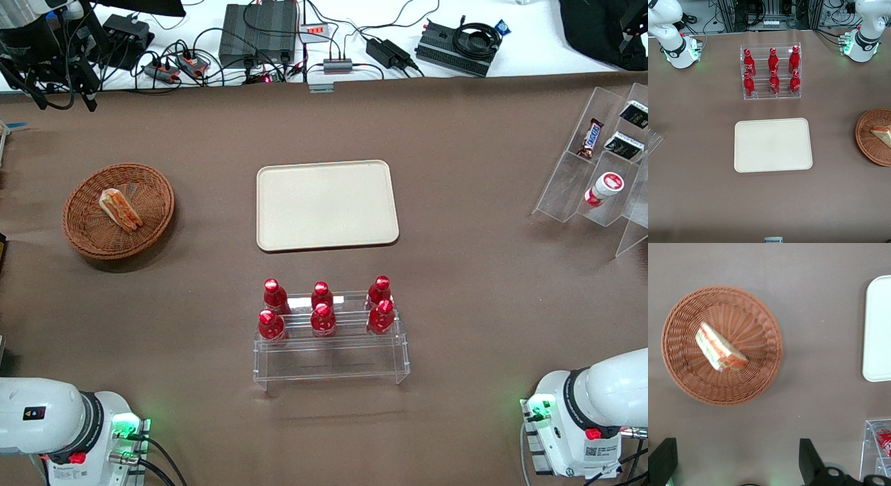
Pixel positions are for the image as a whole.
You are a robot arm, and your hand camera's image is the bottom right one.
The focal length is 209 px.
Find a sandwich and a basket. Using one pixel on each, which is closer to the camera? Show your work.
Sandwich: pixel (720, 348), depth: about 44.4 cm
Basket: pixel (684, 374), depth: about 54.5 cm
Depths: 44.4 < 54.5
Closer to the camera: sandwich
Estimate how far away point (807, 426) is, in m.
0.621
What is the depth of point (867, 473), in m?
0.665
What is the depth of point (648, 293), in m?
0.516
